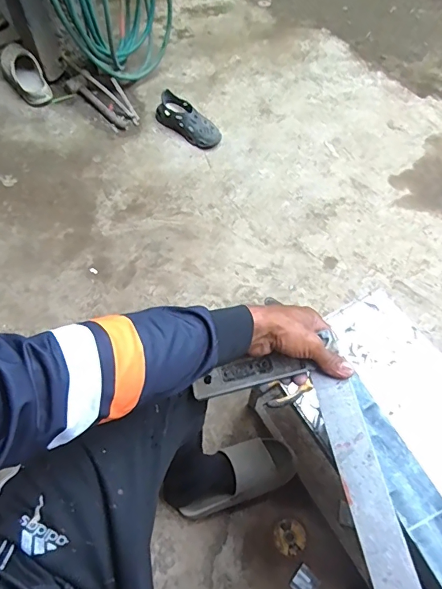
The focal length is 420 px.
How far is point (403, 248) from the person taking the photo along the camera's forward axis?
1.32m

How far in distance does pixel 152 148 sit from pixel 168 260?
19.56 inches

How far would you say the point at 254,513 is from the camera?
924mm

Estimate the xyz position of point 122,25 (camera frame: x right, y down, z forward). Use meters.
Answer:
(-0.408, -1.108, 1.751)

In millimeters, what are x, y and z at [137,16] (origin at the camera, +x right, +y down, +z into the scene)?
(-330, -1102, 1680)

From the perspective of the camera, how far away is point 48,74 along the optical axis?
5.362ft

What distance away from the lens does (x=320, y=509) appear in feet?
3.13

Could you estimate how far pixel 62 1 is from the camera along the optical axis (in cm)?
142.0

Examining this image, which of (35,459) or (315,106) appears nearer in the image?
(35,459)

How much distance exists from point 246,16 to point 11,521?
231.7 centimetres

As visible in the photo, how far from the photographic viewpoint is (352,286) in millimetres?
1234

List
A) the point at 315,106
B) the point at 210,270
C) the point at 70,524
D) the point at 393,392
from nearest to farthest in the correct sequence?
the point at 70,524
the point at 393,392
the point at 210,270
the point at 315,106

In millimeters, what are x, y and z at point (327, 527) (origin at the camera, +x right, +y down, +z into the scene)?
(226, 494, 899)

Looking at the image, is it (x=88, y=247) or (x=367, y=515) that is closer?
(x=367, y=515)

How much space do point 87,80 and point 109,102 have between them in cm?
11.4

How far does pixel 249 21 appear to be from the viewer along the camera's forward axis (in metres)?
2.06

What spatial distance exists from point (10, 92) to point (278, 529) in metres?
1.66

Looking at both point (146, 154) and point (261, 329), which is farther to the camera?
point (146, 154)

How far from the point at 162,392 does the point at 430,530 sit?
301 millimetres

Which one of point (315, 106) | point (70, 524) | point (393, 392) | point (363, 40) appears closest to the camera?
point (70, 524)

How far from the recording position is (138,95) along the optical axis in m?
1.67

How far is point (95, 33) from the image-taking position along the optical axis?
158.5cm

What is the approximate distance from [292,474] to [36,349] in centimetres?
75.0
